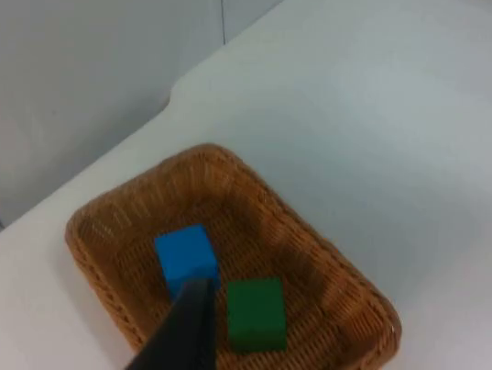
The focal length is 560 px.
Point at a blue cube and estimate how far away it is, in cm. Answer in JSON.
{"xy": [185, 256], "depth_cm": 53.0}
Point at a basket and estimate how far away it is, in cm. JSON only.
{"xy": [202, 151], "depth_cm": 61.5}
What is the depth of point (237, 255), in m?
0.588
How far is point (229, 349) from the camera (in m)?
0.522
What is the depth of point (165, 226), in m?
0.617
